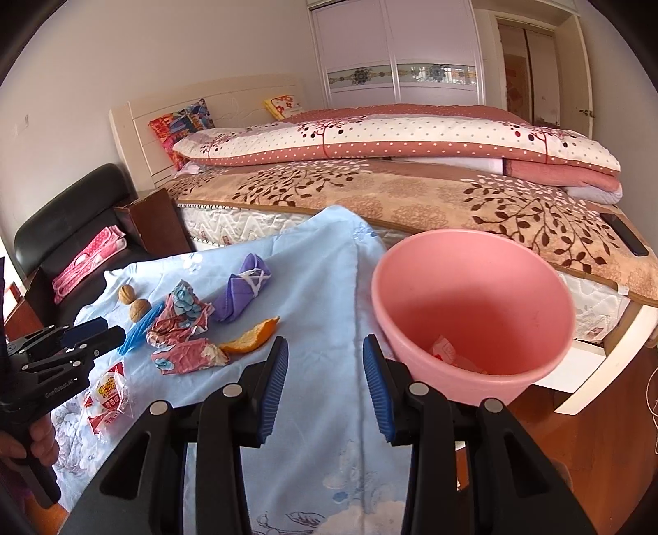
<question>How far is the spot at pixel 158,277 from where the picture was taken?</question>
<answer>37.5 centimetres.</answer>
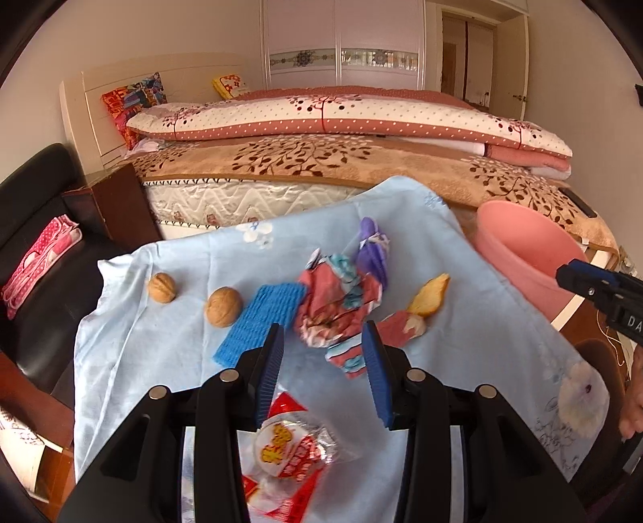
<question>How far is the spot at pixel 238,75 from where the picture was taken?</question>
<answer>168.0 centimetres.</answer>
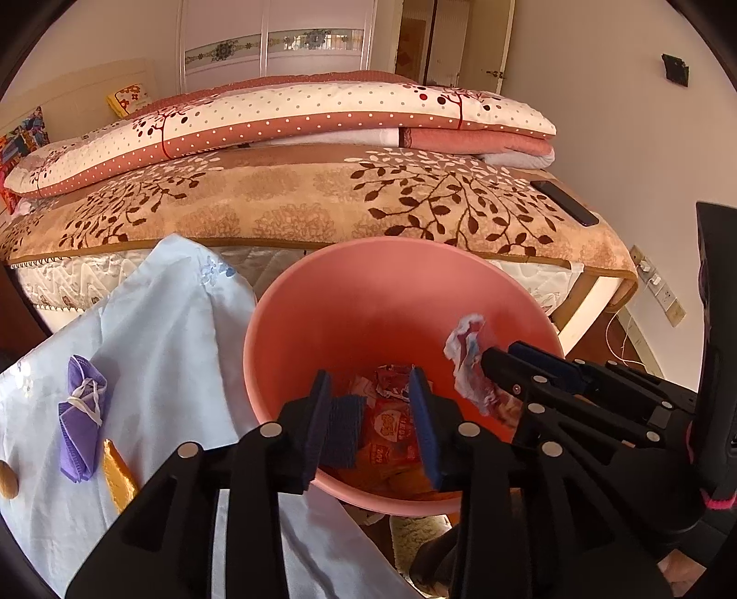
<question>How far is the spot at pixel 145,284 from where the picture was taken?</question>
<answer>21.0 centimetres.</answer>
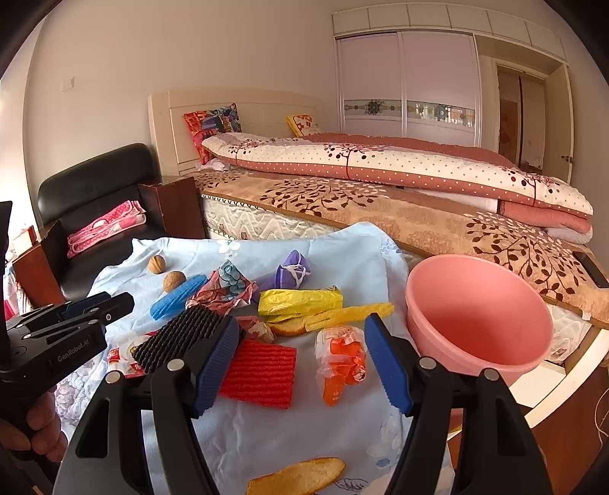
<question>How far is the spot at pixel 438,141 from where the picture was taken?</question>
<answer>199.3 centimetres.</answer>
